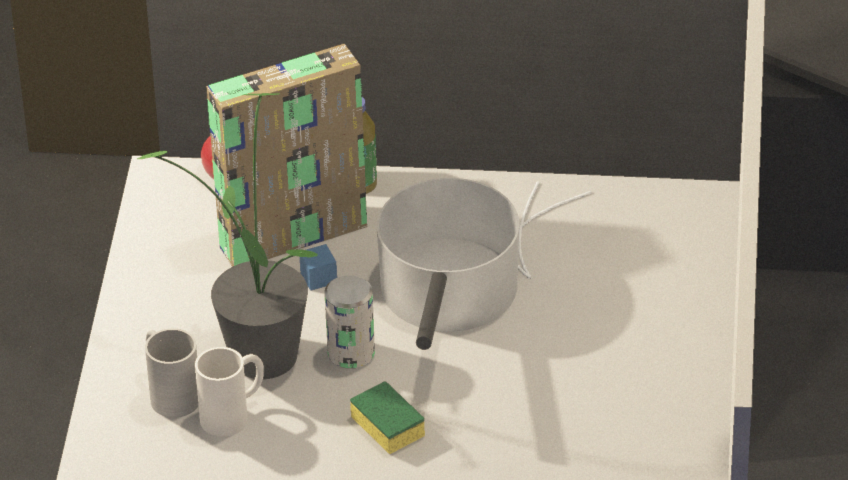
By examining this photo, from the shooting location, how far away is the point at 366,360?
4.96 meters

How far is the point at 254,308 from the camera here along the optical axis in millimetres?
4889

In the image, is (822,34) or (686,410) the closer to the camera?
(686,410)

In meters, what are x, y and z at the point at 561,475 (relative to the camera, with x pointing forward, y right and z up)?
(4.807, 0.184, -0.315)

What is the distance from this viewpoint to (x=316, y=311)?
5059 mm

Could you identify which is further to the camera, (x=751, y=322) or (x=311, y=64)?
(x=311, y=64)

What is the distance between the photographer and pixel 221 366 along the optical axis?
4.87m

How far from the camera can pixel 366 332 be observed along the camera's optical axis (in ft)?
16.18

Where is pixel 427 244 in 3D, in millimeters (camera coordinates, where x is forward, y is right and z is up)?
(5154, 5, -6)

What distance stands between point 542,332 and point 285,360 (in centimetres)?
36.6

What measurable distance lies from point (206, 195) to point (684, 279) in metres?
0.72

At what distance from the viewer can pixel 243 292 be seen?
4914 mm

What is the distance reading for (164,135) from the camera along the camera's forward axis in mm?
5626

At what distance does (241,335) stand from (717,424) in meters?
0.66

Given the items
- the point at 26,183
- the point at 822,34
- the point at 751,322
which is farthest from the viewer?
the point at 26,183

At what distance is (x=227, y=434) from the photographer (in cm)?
487.4

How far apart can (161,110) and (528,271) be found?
77.7 cm
